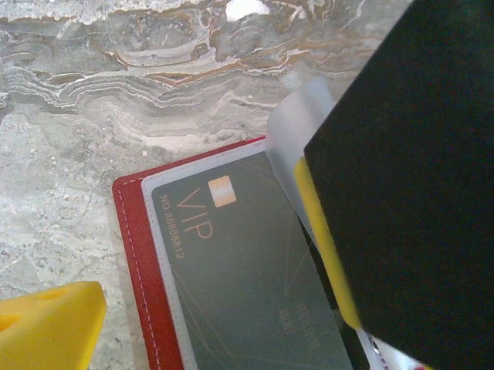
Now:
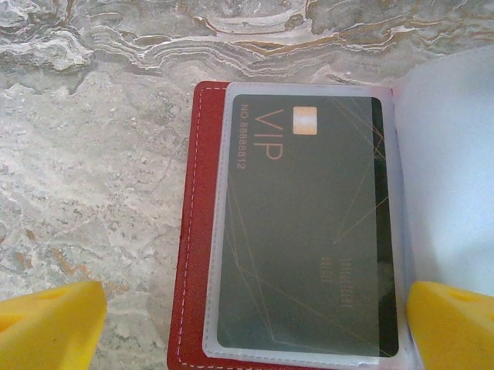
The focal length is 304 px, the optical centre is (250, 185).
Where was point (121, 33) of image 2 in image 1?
[35, 73]
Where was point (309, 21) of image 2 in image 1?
[213, 49]
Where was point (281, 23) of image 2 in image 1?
[187, 53]
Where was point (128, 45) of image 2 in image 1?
[43, 84]
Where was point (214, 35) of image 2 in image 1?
[126, 69]
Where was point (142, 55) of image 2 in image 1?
[57, 94]
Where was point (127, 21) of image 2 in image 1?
[40, 61]
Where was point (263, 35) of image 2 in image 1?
[171, 65]
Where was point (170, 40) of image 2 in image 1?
[83, 77]
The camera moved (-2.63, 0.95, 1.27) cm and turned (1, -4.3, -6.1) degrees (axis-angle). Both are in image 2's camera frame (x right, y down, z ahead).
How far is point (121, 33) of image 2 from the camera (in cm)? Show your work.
Same point in image 1: (35, 73)
Lens distortion: small
With the camera's turn undone = (35, 73) rotated by (-1, 4.3, 6.1) degrees = (81, 64)
Shift in x = 81 - 121 = -40 px
Pixels from centre = 81 - 250 = -169 px
Depth = (focal length * move right - pixels from centre * move ahead) / shift = (304 * (-2.63) - (-169) * 1.27) / (-40) = (-799.52 - (-214.63)) / (-40) = -584.89 / (-40) = 14.6 cm
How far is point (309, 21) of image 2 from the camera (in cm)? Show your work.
Same point in image 1: (213, 49)
Lens distortion: small
With the camera's turn undone = (213, 49) rotated by (-1, 4.3, 6.1) degrees = (250, 54)
Shift in x = 250 - 309 = -59 px
Pixels from centre = 250 - 250 = 0 px
Depth = (focal length * move right - pixels from centre * move ahead) / shift = (304 * (-2.63) - 0 * 1.27) / (-59) = (-799.52 - 0) / (-59) = -799.52 / (-59) = 13.6 cm
